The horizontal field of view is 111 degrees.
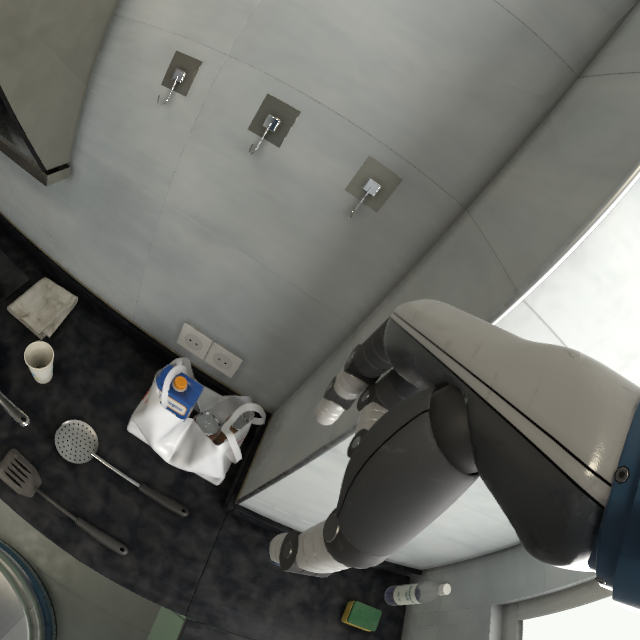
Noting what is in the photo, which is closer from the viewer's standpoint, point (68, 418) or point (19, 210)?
point (68, 418)

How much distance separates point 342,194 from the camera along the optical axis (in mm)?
506

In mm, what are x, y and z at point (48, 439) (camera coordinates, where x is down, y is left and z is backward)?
(263, 598, -525)

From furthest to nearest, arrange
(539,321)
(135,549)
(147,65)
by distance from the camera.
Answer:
1. (135,549)
2. (147,65)
3. (539,321)

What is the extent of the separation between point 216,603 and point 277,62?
3.323 ft

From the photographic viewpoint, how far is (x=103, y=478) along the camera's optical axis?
55.4 centimetres

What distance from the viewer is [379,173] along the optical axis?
472mm

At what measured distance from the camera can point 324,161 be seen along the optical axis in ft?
1.576

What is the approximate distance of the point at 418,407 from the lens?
10.0 centimetres

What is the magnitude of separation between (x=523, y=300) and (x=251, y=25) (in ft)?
1.760

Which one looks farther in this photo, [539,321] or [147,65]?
[147,65]

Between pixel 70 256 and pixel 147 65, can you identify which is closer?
pixel 147 65

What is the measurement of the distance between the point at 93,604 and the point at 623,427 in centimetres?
162.9

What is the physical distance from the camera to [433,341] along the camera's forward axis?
120mm

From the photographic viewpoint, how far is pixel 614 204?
180 millimetres

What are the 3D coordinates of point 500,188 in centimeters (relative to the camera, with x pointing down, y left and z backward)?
(-18.4, -25.3, -39.2)

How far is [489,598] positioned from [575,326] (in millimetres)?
712

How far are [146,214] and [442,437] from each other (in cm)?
69.5

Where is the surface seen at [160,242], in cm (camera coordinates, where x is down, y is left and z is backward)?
(-16.4, 33.7, -63.4)

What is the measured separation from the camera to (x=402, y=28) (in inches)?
13.12

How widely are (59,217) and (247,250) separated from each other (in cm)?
56.8

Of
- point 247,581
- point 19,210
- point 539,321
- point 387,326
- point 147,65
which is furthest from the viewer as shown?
point 19,210

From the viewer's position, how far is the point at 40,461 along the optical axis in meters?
0.484
